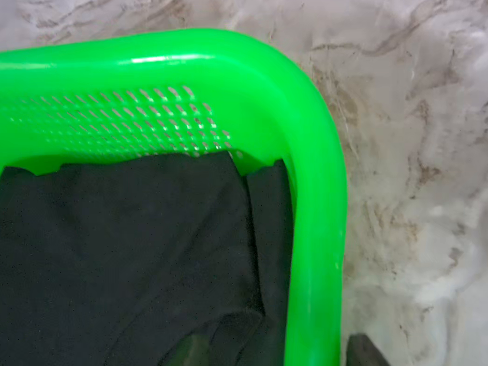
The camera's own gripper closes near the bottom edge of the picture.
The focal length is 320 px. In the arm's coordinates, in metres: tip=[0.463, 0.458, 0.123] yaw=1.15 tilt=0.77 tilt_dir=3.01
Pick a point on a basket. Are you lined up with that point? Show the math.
Basket: pixel (192, 93)
Going straight down, the gripper lands at: (283, 347)
Gap right in the image ≈ -0.047 m
Gap up in the image ≈ 0.095 m
Image right, in the arm's axes = (cos(yaw), sin(yaw)) = (cos(1.15), sin(1.15)) = (0.408, 0.913)
Image up, in the arm's axes = (-sin(yaw), cos(yaw)) = (-0.913, 0.408)
Move = gap right × image right + gap up × image up = -0.047 × (0.408, 0.913) + 0.095 × (-0.913, 0.408) = (-0.106, -0.004) m
Goal = tip + move = (0.463, 0.458) + (-0.106, -0.004) = (0.357, 0.454) m
Length of the move = √((-0.106)² + (-0.004)²) = 0.106 m
Lined up (within 0.02 m)? 0.106 ≥ 0.02, so no
